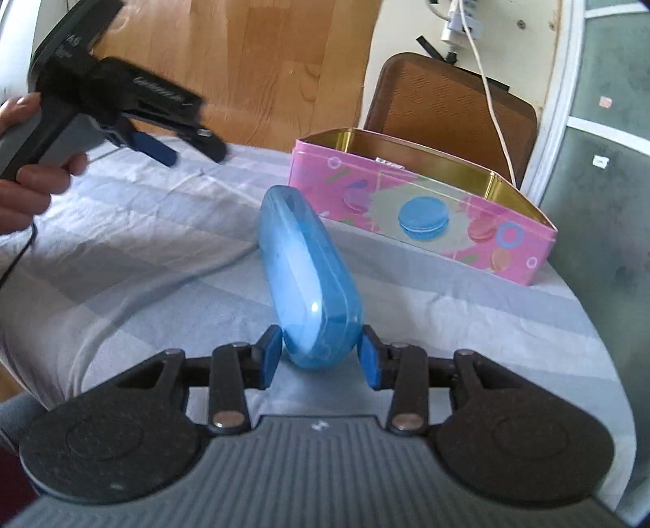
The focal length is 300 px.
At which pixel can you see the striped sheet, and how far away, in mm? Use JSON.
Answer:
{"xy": [142, 244], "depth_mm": 211}

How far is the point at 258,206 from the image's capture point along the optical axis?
0.303m

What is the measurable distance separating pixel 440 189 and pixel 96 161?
18.86 inches

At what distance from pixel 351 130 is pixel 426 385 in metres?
0.524

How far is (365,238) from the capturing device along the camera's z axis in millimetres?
279

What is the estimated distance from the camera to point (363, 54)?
1.589ft

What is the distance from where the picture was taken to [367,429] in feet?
0.178

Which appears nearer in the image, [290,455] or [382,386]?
[290,455]

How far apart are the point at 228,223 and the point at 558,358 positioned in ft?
1.033

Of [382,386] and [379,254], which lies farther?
[379,254]

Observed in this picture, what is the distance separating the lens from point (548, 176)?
46.6 cm

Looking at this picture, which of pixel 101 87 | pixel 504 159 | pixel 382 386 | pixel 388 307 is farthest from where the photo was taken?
pixel 504 159

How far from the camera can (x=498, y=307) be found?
22.9 centimetres

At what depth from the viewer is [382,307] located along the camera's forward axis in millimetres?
205

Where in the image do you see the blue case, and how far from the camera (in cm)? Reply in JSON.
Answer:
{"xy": [311, 280], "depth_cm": 13.0}

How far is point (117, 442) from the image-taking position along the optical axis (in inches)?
1.63

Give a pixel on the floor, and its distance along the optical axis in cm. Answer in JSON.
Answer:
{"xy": [260, 61], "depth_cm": 51.3}

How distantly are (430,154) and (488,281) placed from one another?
0.328 meters

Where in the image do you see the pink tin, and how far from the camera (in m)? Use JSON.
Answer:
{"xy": [422, 215], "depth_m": 0.271}

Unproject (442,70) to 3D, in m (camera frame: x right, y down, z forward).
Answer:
(0.234, -0.370, 0.460)

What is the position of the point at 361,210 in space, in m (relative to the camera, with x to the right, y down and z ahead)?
(0.040, -0.051, 0.286)
